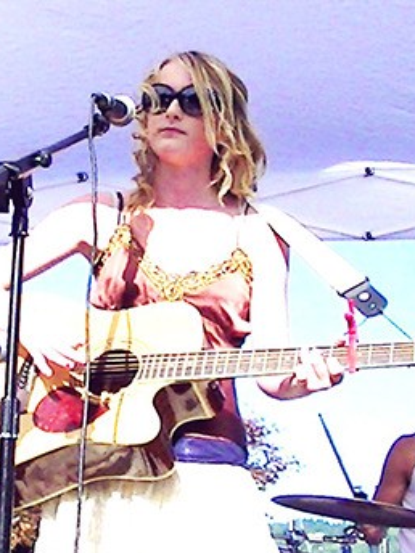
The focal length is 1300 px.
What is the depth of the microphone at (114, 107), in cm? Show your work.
Edges: (95, 108), (137, 108)
Physical span across the line of sight ≈ 9.1 cm
Span in the image = 137 − 95 = 42 px
Depth = focal length × physical span ÷ span in the image = 1300 × 9.1 ÷ 42 = 281.7 cm
